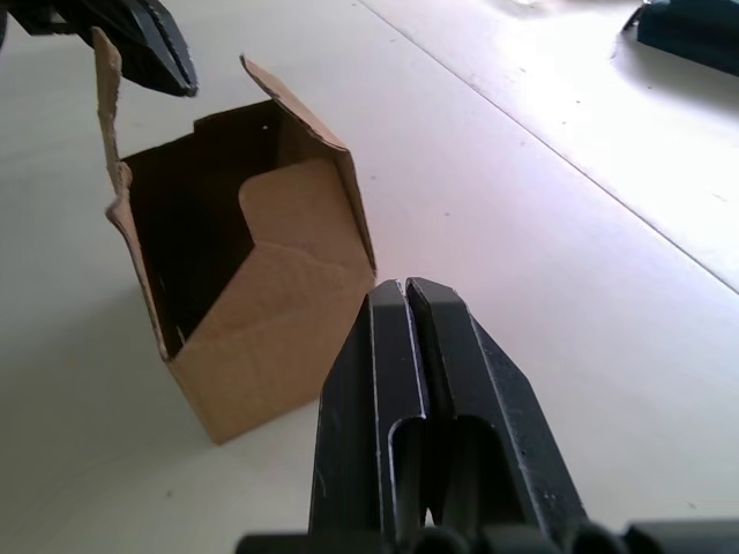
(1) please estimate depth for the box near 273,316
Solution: Roughly 0.134 m.
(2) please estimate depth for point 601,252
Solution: Roughly 0.226 m.
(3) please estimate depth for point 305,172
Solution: Roughly 0.131 m.
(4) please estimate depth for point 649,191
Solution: Roughly 0.257 m.
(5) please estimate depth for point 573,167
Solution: Roughly 0.271 m.
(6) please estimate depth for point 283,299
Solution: Roughly 0.132 m.
